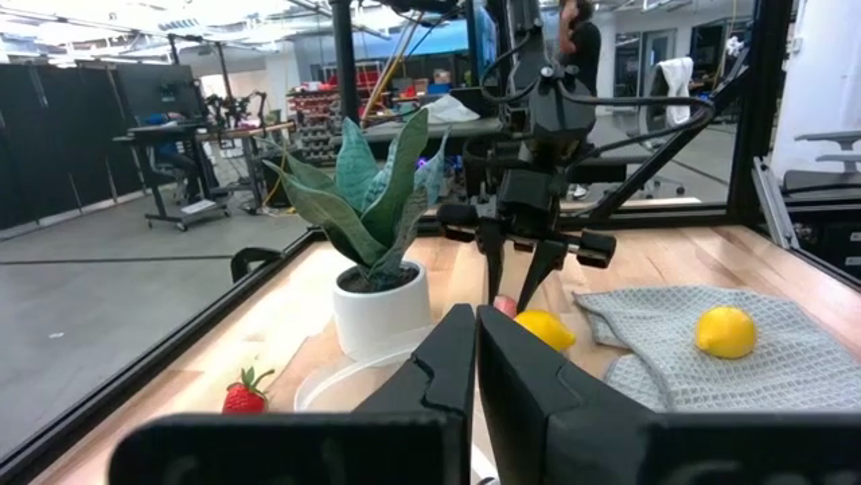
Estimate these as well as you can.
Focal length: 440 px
If I poke the left side of the lemon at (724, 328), as seen in the image, does it move closer to the potted plant?
no
Going to the lemon and then back again, does the gripper move rightward first, in the camera's view?
yes
Would a rule saying the gripper must be to the left of the potted plant, in the camera's view, be satisfied?
no
